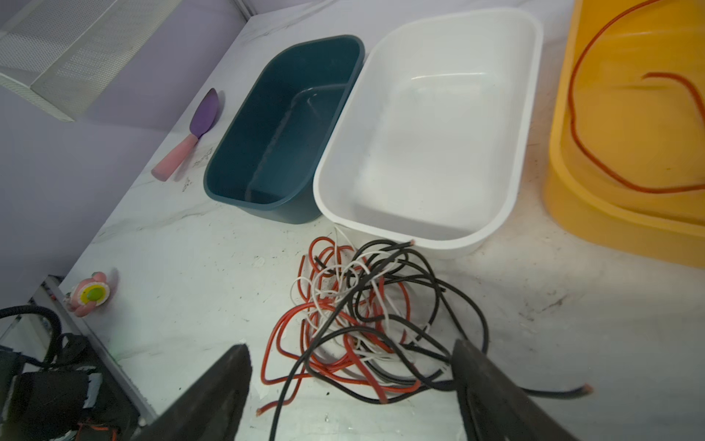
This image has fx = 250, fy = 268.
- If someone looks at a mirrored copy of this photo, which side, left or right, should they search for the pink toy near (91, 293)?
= right
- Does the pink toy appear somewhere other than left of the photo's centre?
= no
